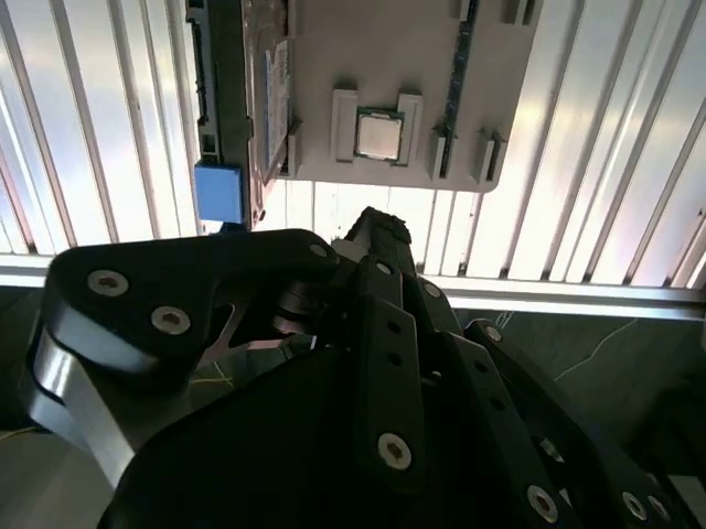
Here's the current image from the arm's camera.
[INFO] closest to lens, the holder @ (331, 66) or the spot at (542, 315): the holder @ (331, 66)
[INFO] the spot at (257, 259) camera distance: 0.100 m
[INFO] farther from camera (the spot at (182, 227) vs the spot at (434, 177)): the spot at (182, 227)
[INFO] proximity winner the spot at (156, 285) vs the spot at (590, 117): the spot at (156, 285)
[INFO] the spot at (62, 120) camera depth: 0.338 m
